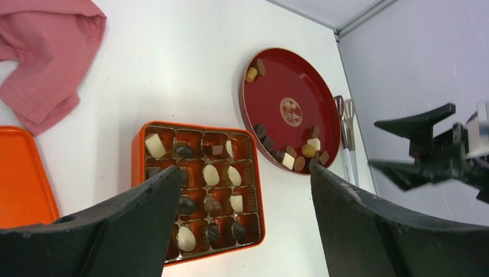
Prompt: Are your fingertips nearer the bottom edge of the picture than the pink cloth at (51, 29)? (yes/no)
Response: yes

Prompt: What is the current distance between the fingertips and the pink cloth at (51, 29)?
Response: approx. 31.3 cm

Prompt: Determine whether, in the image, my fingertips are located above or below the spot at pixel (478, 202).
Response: above

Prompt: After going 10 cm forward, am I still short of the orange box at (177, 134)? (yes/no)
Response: yes

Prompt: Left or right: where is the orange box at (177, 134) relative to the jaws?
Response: left

